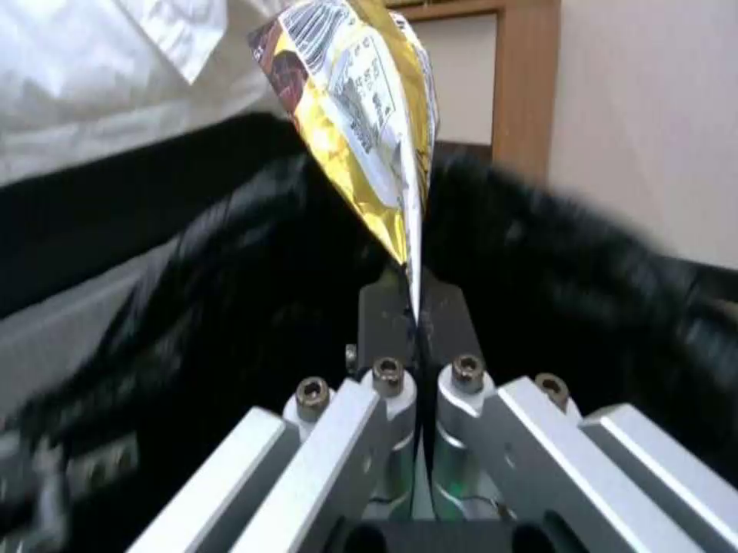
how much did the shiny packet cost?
i can't tell what it cost from a photo.

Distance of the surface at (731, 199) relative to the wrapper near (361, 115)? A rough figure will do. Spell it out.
Eight hundred sixty-nine millimetres

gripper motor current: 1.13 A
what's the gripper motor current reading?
the gripper motor current reads 1.13 A.

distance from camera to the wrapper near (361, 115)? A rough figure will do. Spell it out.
One hundred thirty-four millimetres

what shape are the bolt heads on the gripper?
they're round, with a socket hole in the middle.

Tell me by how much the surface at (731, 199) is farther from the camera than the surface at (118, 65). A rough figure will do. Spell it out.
One hundred sixty-five millimetres

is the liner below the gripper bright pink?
no, it's black

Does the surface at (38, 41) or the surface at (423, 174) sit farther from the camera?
The surface at (38, 41)

